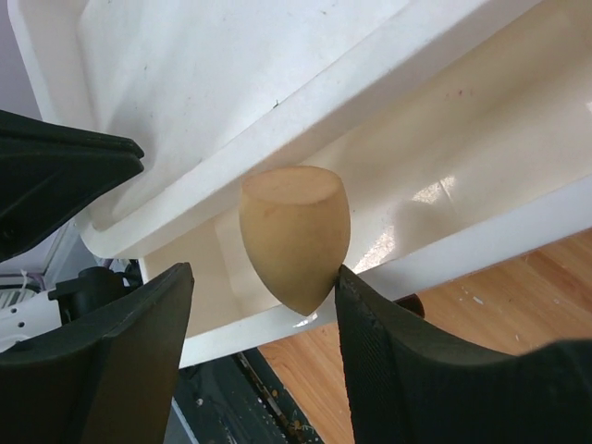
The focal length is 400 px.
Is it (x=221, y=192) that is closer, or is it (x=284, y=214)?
(x=284, y=214)

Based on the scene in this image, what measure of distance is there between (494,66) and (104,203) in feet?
0.695

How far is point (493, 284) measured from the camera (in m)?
0.333

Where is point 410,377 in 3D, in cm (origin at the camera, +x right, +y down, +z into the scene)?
(1.8, 2.4, 6.3)

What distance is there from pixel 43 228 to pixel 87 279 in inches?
10.39

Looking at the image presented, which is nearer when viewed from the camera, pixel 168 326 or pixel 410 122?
pixel 168 326

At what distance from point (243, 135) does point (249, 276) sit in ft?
0.427

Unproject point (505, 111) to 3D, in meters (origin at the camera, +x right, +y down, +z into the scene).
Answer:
(0.098, -0.052, 0.190)

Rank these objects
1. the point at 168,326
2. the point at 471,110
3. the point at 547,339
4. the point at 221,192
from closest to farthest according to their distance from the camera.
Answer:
the point at 168,326
the point at 221,192
the point at 471,110
the point at 547,339

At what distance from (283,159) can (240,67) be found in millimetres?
50

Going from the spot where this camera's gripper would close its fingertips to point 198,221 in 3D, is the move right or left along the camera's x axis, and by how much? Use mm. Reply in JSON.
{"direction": "left", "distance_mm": 34}

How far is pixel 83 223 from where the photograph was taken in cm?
21.7

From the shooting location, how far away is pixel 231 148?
0.163 metres

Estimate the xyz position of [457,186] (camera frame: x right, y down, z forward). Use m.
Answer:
(0.081, -0.018, 0.203)

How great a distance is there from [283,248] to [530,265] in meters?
0.267

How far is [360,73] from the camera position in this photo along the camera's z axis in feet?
0.442

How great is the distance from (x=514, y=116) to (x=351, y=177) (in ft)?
0.286

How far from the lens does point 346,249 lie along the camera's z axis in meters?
0.143

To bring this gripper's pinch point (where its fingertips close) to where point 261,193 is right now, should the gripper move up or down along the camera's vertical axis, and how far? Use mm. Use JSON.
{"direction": "up", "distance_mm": 28}

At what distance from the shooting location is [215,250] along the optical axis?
27.4 centimetres

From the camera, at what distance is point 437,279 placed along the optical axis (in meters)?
0.140

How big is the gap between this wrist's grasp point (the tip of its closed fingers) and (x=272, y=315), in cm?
3.4

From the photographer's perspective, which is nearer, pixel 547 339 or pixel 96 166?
pixel 96 166

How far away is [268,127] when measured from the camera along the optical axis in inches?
6.04

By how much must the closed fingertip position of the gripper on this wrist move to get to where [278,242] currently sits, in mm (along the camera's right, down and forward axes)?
(8, -12, -18)

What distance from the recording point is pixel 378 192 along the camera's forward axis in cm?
22.9

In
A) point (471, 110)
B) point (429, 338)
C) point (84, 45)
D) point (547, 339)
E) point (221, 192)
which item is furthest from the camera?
point (547, 339)
